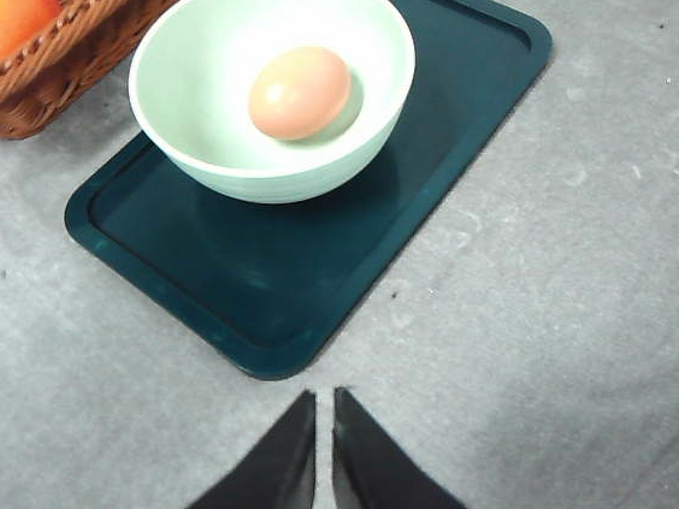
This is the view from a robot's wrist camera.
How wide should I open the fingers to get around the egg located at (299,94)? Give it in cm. 5.6 cm.
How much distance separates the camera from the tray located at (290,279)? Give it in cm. 27.2 cm.
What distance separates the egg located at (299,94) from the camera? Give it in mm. 273 mm.
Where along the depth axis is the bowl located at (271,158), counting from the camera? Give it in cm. 29.9 cm.
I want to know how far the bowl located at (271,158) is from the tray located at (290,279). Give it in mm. 73 mm.
